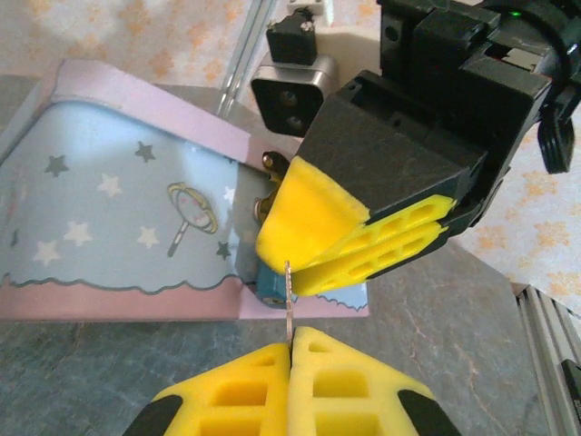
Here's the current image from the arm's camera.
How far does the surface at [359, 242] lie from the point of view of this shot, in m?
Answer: 0.123
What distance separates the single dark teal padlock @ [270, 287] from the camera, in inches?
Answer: 4.8
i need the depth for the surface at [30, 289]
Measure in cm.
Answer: 8.4
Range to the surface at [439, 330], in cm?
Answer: 39.7
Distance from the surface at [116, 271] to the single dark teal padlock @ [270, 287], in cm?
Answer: 4.8
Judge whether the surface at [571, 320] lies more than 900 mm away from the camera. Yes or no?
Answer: no
